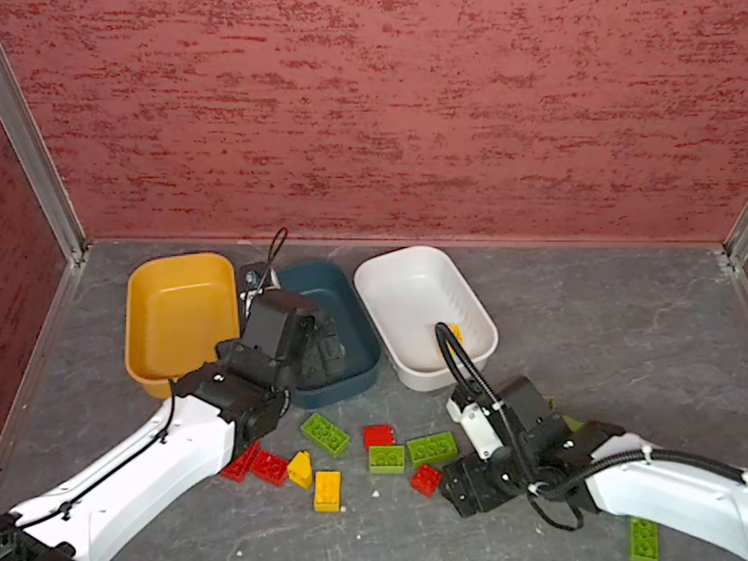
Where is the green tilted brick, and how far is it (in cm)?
(317, 426), 98.5 cm
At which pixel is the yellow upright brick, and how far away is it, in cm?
(327, 484), 94.2 cm
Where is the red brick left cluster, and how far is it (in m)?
(270, 470), 0.946 m
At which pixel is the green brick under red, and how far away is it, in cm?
(379, 458), 95.9 cm
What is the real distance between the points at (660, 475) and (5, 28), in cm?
99.6
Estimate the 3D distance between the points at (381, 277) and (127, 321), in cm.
40.2
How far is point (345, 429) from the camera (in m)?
0.99
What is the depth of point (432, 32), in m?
0.96
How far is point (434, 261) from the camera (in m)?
1.13
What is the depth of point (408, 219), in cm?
123.7
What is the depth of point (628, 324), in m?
1.13
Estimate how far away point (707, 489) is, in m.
0.54
